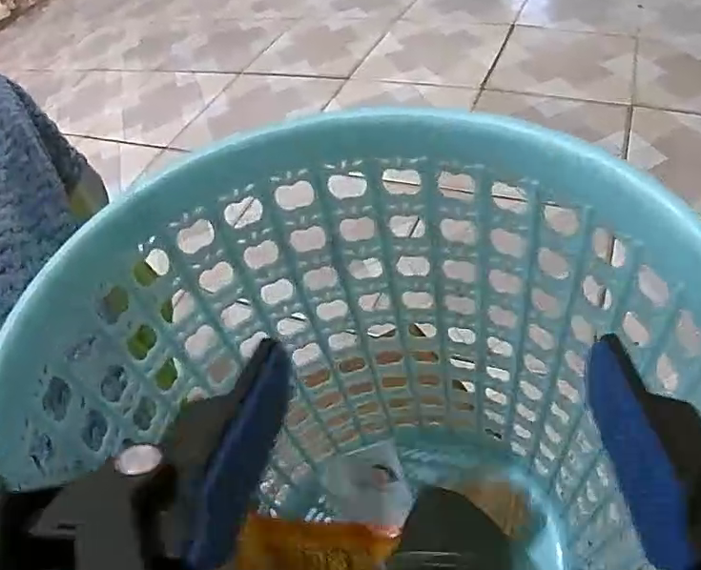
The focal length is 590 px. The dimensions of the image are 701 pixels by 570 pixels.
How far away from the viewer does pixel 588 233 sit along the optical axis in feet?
0.680

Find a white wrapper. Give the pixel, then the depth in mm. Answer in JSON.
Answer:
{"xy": [376, 479], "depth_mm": 339}

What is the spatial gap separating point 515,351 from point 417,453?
11.0cm

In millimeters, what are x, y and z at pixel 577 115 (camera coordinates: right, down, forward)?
(425, -313, 1014)

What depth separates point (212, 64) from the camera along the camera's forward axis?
1.457m

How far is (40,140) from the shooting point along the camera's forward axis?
0.423m

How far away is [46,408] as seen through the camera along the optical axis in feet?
0.641

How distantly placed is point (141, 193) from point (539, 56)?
1.168m

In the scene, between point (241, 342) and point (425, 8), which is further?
point (425, 8)

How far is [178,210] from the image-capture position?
237 mm

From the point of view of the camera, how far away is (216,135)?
120.9 cm

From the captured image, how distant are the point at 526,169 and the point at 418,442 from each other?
0.211 metres

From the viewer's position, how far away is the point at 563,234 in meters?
0.219

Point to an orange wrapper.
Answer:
(319,564)

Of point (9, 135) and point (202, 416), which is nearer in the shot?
point (202, 416)

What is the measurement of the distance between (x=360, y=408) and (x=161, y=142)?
1.062 meters

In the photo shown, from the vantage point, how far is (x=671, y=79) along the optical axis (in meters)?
1.034

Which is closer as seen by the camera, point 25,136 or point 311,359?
point 311,359

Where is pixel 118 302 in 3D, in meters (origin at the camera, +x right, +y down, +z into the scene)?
(-0.097, 0.010, 0.233)
